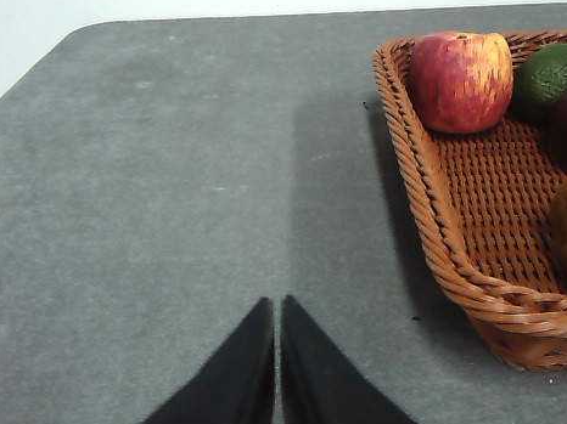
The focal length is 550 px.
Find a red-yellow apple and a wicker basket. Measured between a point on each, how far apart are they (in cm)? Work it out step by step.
Red-yellow apple: at (459, 88), depth ≈ 36.3 cm
Wicker basket: at (481, 188), depth ≈ 34.2 cm
Difference in the image plane ≈ 6.6 cm
Depth difference = 36.3 - 34.2 = 2.1 cm
Distance = sqrt(difference in the image plane^2 + depth difference^2) = sqrt(6.6^2 + 2.1^2) = 6.9 cm
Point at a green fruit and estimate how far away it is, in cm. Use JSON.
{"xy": [556, 67], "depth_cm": 37.8}
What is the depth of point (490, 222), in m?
0.313
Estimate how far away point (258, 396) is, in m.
0.094
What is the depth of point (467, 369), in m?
0.243
